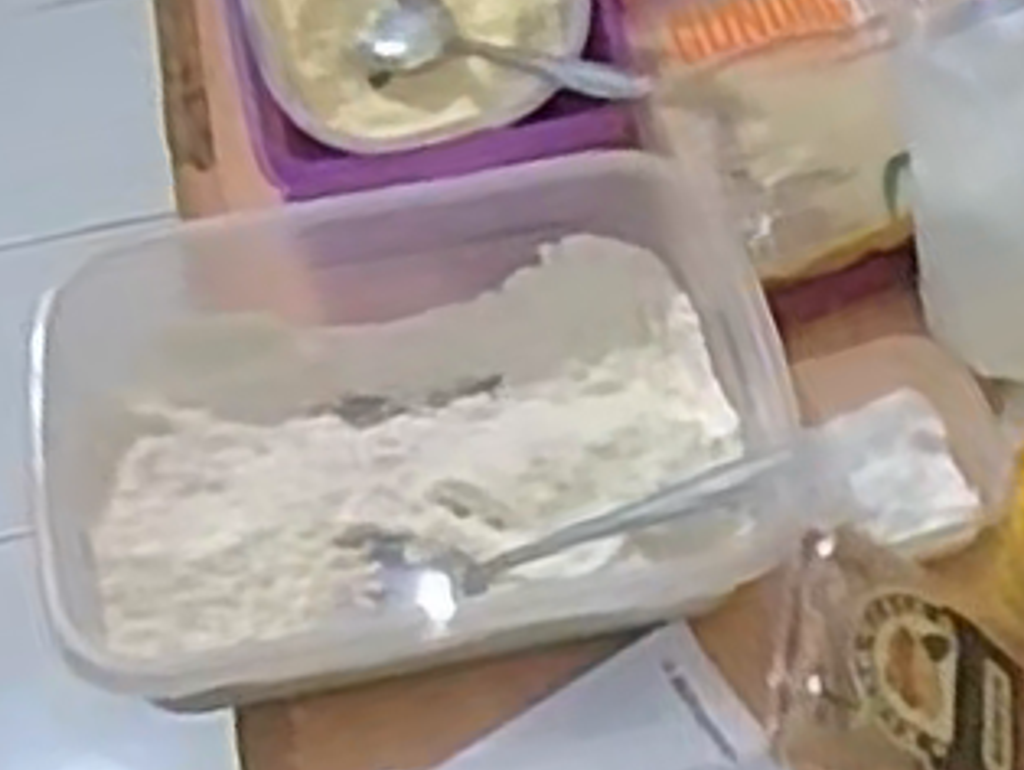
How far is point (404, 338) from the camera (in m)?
0.671
